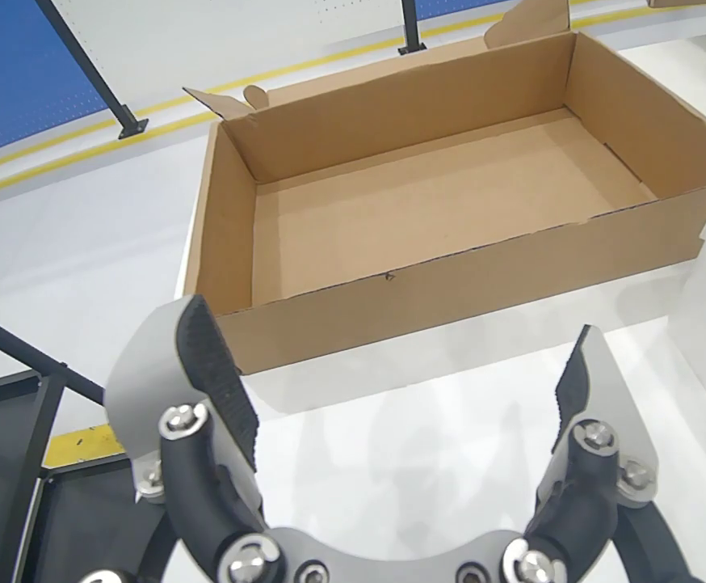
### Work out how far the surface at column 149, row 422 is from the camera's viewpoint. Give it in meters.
Its depth is about 0.087 m.

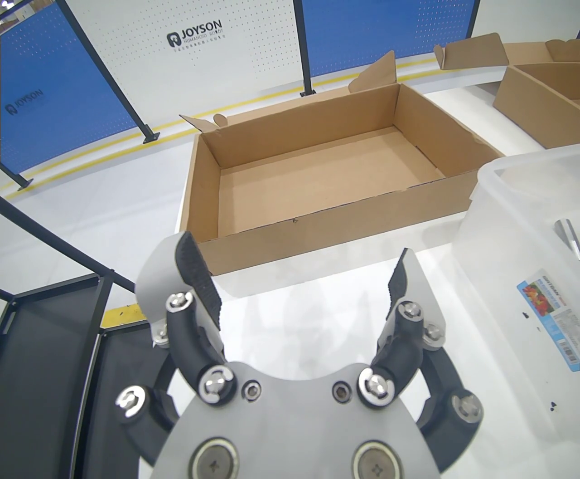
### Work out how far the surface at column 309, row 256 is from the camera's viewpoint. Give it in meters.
Its depth is about 0.246 m.

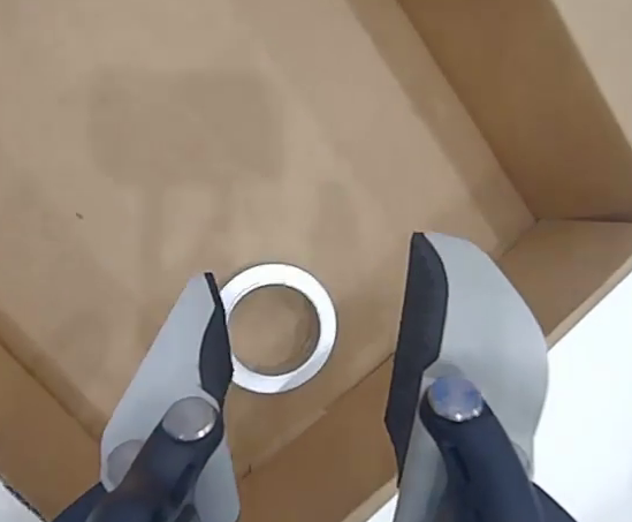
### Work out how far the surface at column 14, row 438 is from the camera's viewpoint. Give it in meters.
Its depth is about 0.177 m.

